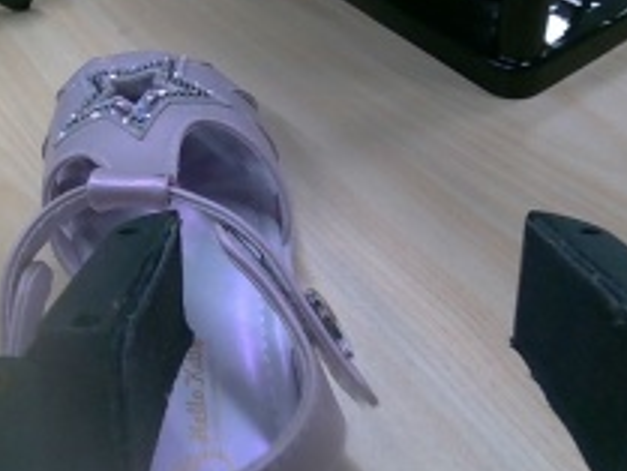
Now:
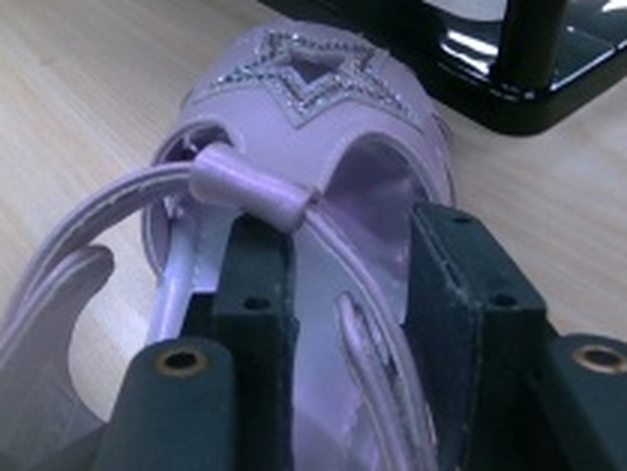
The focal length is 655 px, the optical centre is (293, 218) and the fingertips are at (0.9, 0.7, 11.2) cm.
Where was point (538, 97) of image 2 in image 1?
[532, 66]
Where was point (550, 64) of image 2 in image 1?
[539, 38]
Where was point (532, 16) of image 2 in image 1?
out of view
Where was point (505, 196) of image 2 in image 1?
[493, 149]
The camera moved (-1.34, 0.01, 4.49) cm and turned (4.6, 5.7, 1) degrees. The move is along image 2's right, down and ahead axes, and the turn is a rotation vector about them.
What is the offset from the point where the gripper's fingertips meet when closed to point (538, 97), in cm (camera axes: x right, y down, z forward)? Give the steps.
In image 1: (532, 66)
Lens distortion: small
With the camera's turn undone = (532, 66) rotated by (-4.6, -5.7, -1) degrees = (455, 121)
Parallax in x = 455 - 538 = -83 px
Pixels from centre = 455 - 293 = 162 px
Depth = (focal length · move right - pixels from centre · move ahead) / parallax = (655 · (-1.34) - 162 · 4.49) / (-83) = (-877.7 - 727.38) / (-83) = -1605.08 / (-83) = 19.3 cm
Right of the camera = (x - centre x) · depth / focal length = (538 - 293) · 19.3 / 655 = 7.2 cm
Down from the camera = (y - centre y) · depth / focal length = (97 - 218) · 19.3 / 655 = -3.6 cm
Offset = (right, down, depth) - fingertips = (7.2, -3.6, 19.3) - (0.9, 0.7, 11.2) = (6.3, -4.3, 8.1) cm
Would the fingertips close on that exact spot? no
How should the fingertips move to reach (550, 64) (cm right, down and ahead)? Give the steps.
In image 1: (539, 38)
Lens distortion: small
With the camera's turn undone = (539, 38) rotated by (-4.6, -5.7, -1) degrees = (461, 95)
Parallax in x = 461 - 550 = -89 px
Pixels from centre = 461 - 293 = 168 px
Depth = (focal length · move right - pixels from centre · move ahead) / parallax = (655 · (-1.34) - 168 · 4.49) / (-89) = (-877.7 - 754.32) / (-89) = -1632.02 / (-89) = 18.3 cm
Right of the camera = (x - centre x) · depth / focal length = (550 - 293) · 18.3 / 655 = 7.2 cm
Down from the camera = (y - centre y) · depth / focal length = (64 - 218) · 18.3 / 655 = -4.3 cm
Offset = (right, down, depth) - fingertips = (7.2, -4.3, 18.3) - (0.9, 0.7, 11.2) = (6.3, -5.0, 7.1) cm
Would the fingertips close on that exact spot? no
